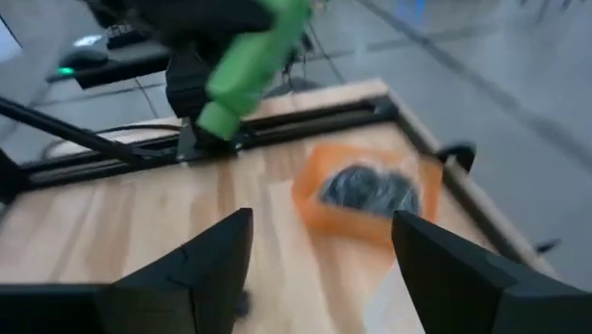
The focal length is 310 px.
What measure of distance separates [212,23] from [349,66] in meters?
2.91

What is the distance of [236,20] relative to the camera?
18.0 cm

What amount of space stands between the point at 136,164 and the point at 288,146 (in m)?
0.29

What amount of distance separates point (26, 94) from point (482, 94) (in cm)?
386.3

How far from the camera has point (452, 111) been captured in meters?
2.25

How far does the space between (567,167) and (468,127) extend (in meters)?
0.57

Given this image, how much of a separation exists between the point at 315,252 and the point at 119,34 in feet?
2.99

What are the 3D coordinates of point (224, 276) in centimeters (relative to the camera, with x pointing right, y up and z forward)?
(-1.8, -2.7, 7.6)

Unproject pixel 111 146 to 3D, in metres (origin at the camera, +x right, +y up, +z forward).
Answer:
(-0.329, 0.036, 0.554)

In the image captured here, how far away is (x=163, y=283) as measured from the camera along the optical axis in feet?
0.19

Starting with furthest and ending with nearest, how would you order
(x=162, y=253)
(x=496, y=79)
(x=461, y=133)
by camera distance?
(x=496, y=79) → (x=461, y=133) → (x=162, y=253)

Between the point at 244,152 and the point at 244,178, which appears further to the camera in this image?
the point at 244,152

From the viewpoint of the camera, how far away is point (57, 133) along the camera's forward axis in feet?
1.67

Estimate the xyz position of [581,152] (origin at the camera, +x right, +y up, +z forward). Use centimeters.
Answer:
(165.6, 8.3, 181.1)

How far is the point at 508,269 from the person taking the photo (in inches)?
2.56

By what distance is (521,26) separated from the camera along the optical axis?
3.31 metres

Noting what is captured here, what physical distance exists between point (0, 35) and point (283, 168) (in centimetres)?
416.4

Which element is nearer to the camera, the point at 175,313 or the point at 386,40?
the point at 175,313

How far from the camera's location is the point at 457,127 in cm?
209.4

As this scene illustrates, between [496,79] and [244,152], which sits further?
[496,79]

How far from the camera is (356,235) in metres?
0.43

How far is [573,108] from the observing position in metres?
2.16

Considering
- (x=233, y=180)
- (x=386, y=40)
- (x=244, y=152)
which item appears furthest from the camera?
(x=386, y=40)
